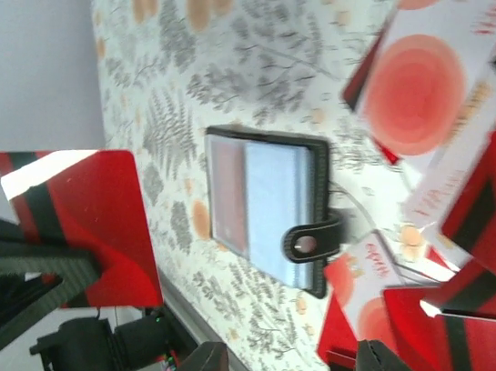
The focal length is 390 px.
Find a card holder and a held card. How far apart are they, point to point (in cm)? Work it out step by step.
Card holder: pixel (266, 207), depth ~ 27.8 cm
Held card: pixel (88, 227), depth ~ 17.4 cm
Offset across the image ~ 7.4 cm
Depth offset = 27.8 - 17.4 = 10.4 cm
Straight-line distance = sqrt(offset across the image**2 + depth offset**2) = sqrt(7.4**2 + 10.4**2) = 12.8 cm
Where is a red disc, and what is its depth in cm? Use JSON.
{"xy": [416, 91], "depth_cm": 18.0}
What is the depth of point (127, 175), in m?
0.164
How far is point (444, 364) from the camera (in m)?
0.187
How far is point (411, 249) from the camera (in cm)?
20.0
